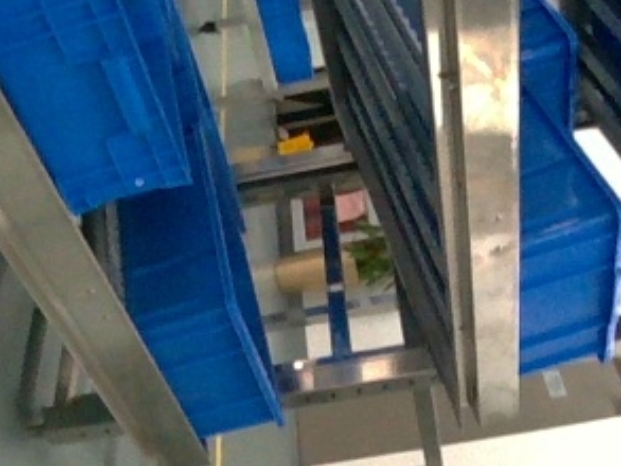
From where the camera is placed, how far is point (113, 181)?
3.496ft

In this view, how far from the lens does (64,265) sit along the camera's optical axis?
1069mm

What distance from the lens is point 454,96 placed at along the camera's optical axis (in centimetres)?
94.0

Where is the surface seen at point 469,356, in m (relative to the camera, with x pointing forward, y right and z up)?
(1.270, 0.239, -0.188)

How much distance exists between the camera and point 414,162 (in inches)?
55.66

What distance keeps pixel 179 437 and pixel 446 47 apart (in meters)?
0.781

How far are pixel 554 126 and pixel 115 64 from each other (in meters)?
0.651

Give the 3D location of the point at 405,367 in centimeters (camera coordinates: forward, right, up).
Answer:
(156.0, 17.6, -25.1)

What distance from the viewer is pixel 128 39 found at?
0.943 metres

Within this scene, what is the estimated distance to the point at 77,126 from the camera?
1.010 m

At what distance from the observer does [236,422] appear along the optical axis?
144.1 centimetres

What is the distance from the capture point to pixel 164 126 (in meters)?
1.024

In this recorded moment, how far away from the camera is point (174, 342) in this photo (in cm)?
125.9

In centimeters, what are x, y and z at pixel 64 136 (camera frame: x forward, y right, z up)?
(101.6, -28.8, 11.2)
